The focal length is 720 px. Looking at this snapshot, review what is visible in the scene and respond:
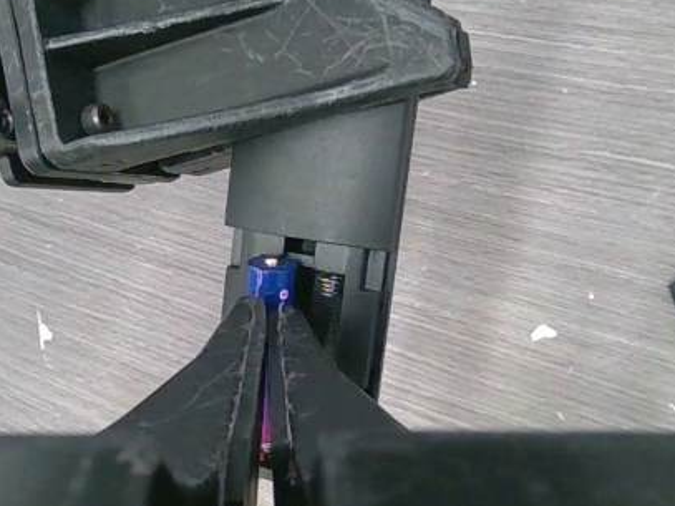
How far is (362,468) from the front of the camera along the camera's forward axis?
3.4 centimetres

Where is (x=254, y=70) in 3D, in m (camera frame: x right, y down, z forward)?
(-0.017, -0.037, 0.143)

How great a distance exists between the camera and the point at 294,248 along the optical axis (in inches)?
6.16

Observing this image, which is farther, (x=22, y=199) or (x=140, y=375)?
(x=22, y=199)

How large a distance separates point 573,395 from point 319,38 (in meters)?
0.244

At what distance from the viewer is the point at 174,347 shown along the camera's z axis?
391mm

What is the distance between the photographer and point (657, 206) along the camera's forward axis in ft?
1.108

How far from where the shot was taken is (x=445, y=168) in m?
0.369

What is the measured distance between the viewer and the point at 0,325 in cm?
42.6

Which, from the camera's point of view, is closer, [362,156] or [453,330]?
[362,156]

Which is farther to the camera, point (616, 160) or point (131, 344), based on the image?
point (131, 344)

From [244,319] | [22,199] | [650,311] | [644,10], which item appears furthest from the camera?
[22,199]

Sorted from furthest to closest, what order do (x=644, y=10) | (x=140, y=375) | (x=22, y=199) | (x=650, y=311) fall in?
(x=22, y=199)
(x=140, y=375)
(x=644, y=10)
(x=650, y=311)

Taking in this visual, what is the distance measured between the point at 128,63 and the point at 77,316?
0.967ft

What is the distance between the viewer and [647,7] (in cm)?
35.8

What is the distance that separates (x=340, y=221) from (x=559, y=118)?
0.244 m

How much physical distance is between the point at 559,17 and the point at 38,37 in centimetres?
29.8

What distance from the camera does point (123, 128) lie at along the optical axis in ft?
0.490

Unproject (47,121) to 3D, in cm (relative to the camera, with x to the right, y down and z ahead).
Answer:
(-5.8, -2.6, 13.8)

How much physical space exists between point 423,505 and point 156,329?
1.244 ft

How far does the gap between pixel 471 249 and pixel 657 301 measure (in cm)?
8.4

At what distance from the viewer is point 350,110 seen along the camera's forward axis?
14.5cm

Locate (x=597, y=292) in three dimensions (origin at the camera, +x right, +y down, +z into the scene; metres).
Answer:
(0.118, 0.018, 0.337)
